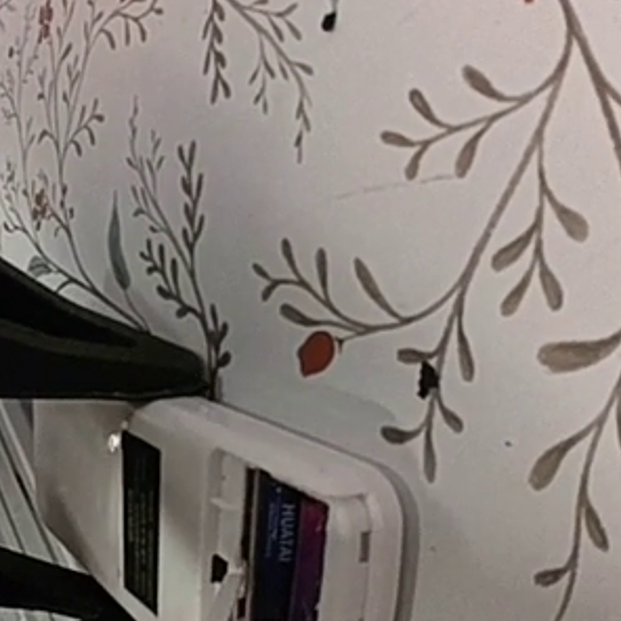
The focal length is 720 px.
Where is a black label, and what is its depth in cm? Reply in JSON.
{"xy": [139, 456], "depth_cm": 14.8}
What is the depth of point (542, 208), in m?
0.083
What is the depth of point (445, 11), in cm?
9.2
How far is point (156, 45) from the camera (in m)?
0.170
